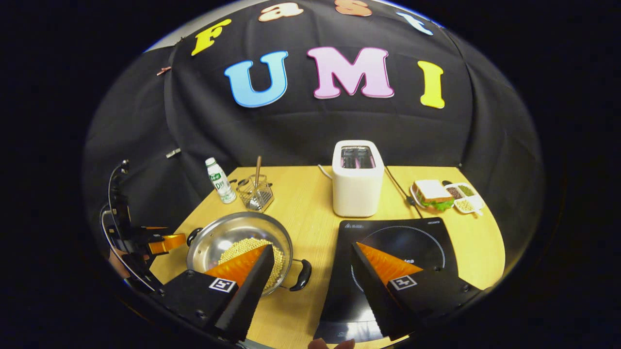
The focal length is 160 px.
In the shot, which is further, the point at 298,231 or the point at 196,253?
the point at 298,231

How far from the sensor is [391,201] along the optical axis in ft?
1.542

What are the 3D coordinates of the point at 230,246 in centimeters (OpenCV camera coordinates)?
(-21.0, 20.4, 33.8)

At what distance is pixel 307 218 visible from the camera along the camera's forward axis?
1.525 ft

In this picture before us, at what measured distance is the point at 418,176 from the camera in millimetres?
559

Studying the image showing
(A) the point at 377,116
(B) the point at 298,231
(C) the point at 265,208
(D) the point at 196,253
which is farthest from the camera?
(A) the point at 377,116

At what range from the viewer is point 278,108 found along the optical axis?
688 mm

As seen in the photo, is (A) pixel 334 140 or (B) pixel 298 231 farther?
(A) pixel 334 140

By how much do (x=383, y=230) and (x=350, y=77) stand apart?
0.719 m

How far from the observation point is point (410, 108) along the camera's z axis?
0.605 meters

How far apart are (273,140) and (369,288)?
2.627 ft

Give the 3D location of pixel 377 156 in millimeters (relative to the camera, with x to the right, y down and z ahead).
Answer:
(192, -70, 418)

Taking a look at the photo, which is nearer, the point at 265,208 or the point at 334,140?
the point at 265,208

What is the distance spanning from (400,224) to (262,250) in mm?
330

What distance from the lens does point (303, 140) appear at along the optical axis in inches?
30.85

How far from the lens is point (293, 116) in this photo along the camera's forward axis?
712mm

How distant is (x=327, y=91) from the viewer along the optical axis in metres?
0.632

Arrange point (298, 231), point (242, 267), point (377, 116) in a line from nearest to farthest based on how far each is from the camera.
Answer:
point (242, 267)
point (298, 231)
point (377, 116)

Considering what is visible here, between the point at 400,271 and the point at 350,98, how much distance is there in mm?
763

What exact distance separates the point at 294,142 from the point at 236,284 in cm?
77.9

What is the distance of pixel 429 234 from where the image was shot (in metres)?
0.269

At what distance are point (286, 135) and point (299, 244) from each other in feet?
1.967

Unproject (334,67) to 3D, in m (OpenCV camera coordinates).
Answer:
(0.109, -0.586, 0.552)
